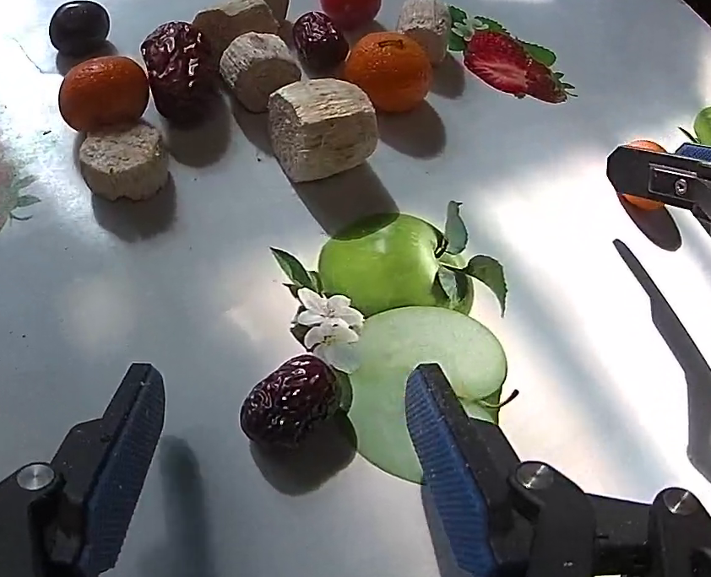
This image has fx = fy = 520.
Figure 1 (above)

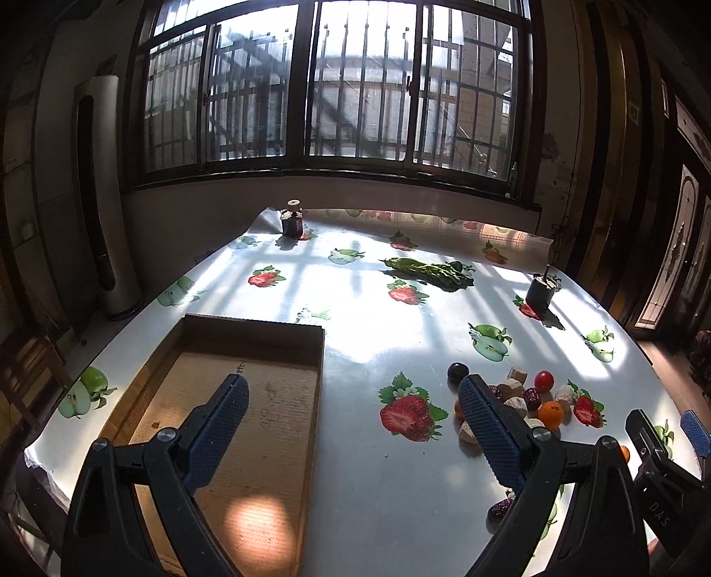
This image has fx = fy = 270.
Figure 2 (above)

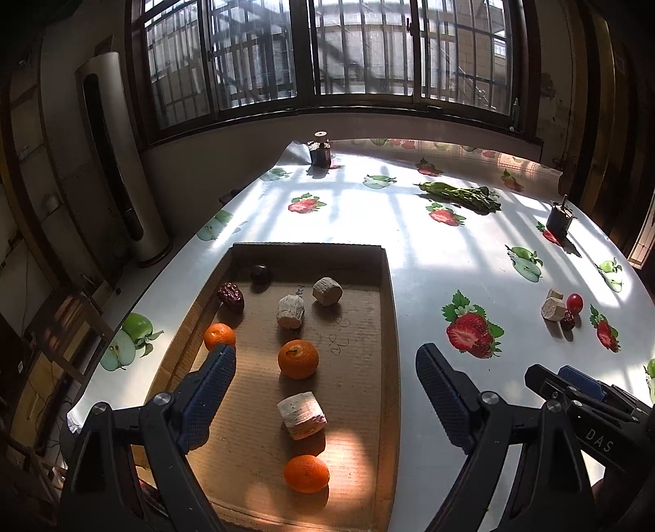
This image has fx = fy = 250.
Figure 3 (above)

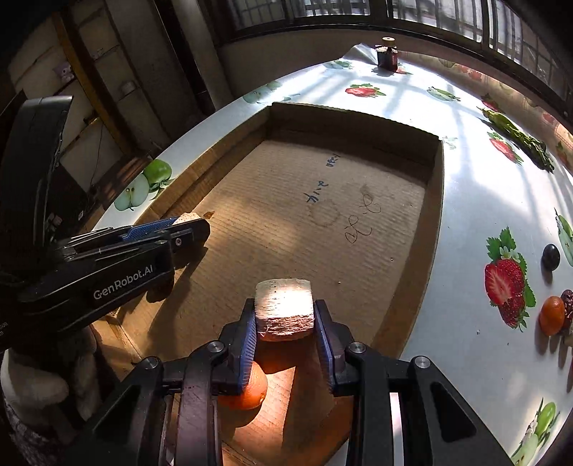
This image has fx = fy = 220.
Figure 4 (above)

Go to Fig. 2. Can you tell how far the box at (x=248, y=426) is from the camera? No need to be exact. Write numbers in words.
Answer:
Two hundred thirty-six millimetres.
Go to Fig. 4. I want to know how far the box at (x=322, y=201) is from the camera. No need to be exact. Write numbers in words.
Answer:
One hundred seventy-four millimetres.
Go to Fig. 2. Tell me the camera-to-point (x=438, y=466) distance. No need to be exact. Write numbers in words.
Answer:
Two hundred fourteen millimetres.
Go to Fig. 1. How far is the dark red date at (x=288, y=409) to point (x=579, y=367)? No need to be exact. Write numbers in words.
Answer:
One hundred four millimetres.
